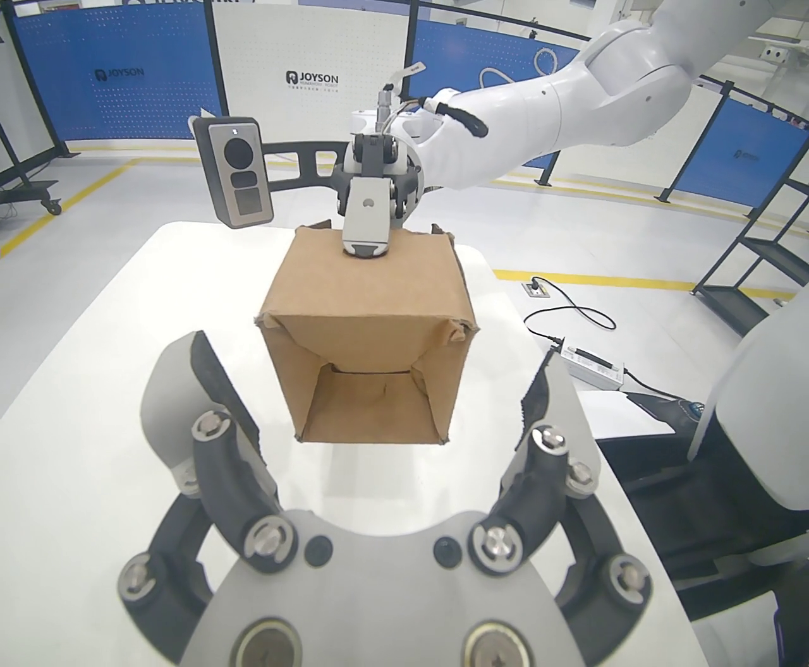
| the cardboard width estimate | 7.7 centimeters. |
